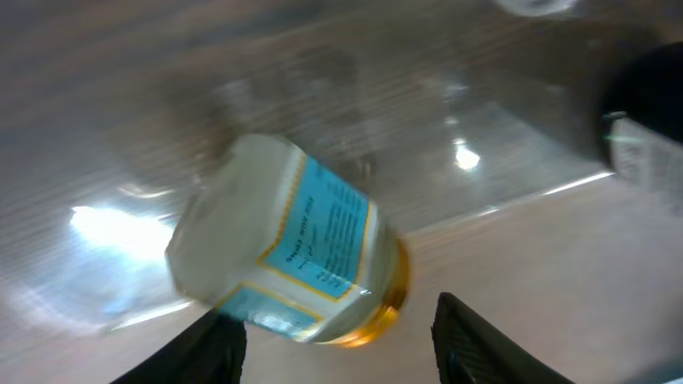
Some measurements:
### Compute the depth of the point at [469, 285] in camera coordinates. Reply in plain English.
Along the camera's viewing axis, the point at [469, 285] is 160 millimeters out.

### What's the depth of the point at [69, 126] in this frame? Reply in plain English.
Along the camera's viewing axis, the point at [69, 126] is 92 millimeters out.

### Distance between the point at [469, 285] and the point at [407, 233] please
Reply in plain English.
The point at [469, 285] and the point at [407, 233] are 50 millimeters apart.

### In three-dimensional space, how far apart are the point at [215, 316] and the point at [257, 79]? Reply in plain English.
Measured point to point, the point at [215, 316] and the point at [257, 79] are 62 millimeters apart.

